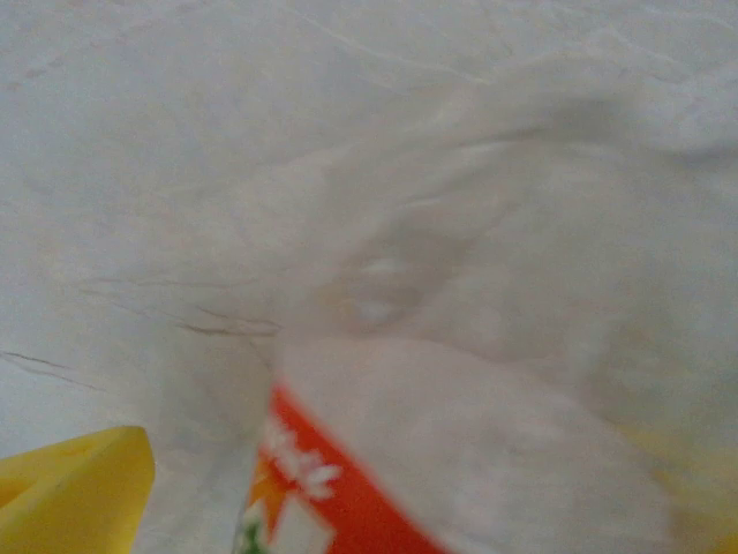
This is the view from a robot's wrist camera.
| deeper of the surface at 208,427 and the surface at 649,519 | the surface at 208,427 |
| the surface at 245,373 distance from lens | 0.102m |
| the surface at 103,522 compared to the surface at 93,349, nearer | the surface at 103,522 |
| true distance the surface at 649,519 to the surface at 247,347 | 0.081m |
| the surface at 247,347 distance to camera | 0.101m |
